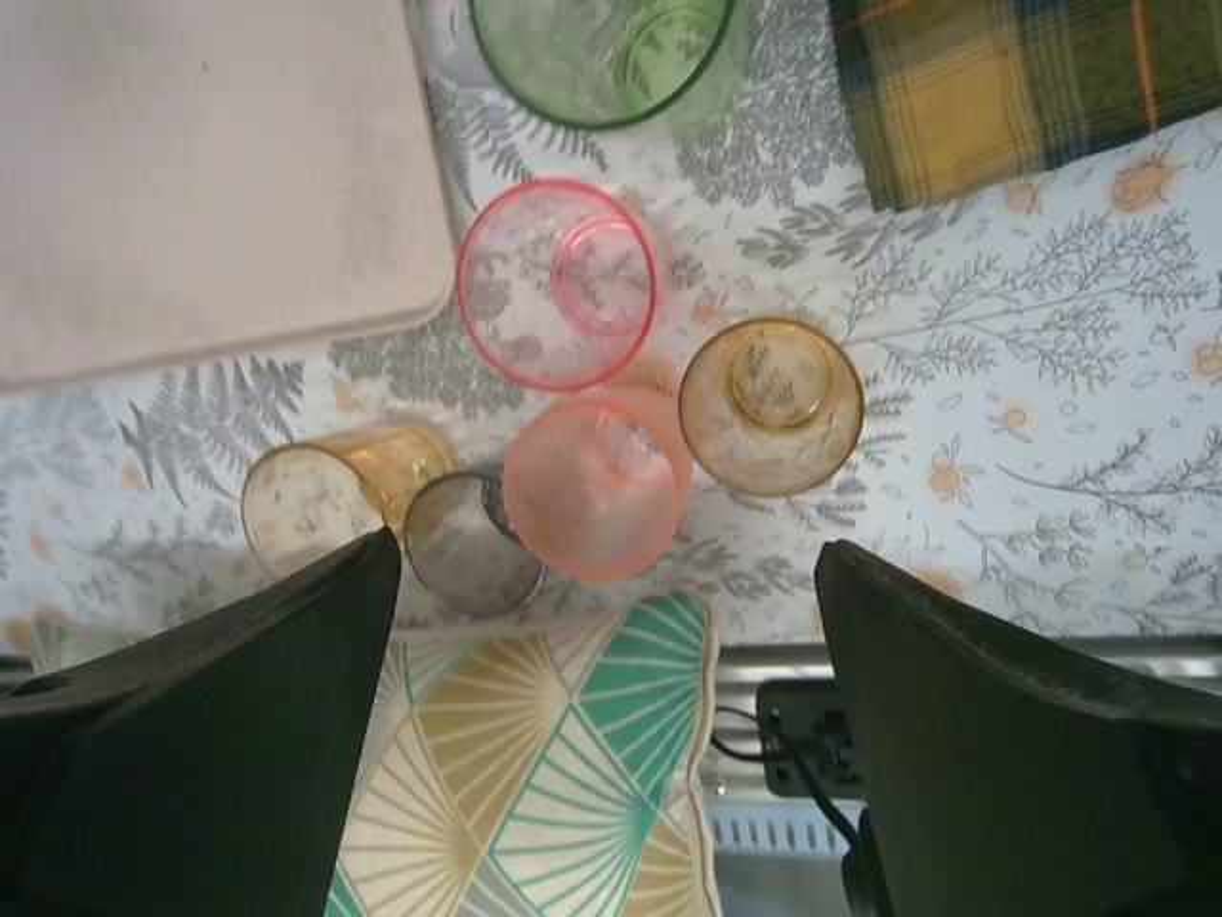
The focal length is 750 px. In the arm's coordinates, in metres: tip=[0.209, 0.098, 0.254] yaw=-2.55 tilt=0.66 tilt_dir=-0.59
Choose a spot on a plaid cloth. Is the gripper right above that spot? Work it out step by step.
Plaid cloth: pixel (969, 94)
Going straight down, the gripper lands at: (748, 371)
Offset right in the picture ≈ 0.085 m
Offset up in the picture ≈ 0.120 m
Picture right, in the arm's axes = (cos(yaw), sin(yaw)) = (cos(-2.55), sin(-2.55)) = (-0.830, -0.558)
Picture up, in the arm's axes = (-sin(yaw), cos(yaw)) = (0.558, -0.830)
Move = offset right * picture right + offset up * picture up = 0.085 * (-0.830, -0.558) + 0.120 * (0.558, -0.830) = (-0.004, -0.147) m
Target = tip + move = (0.209, 0.098) + (-0.004, -0.147) = (0.205, -0.049) m
Length of the move = sqrt((-0.004)^2 + (-0.147)^2) = 0.147 m
Lined up (within 0.02 m)? 0.147 >= 0.02, so no
